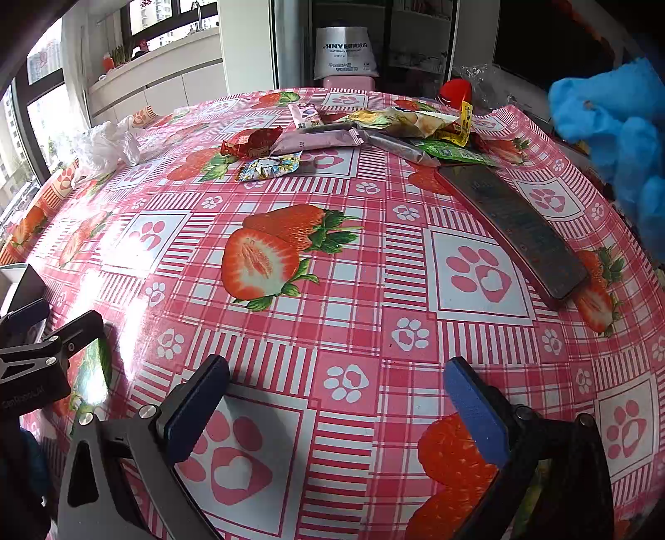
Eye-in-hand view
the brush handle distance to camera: not found
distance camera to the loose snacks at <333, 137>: 22.8 centimeters
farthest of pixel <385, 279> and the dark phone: the dark phone
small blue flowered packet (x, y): <270, 165>
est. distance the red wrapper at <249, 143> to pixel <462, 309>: 22.9 centimeters
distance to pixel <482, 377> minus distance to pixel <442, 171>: -9.6 centimeters
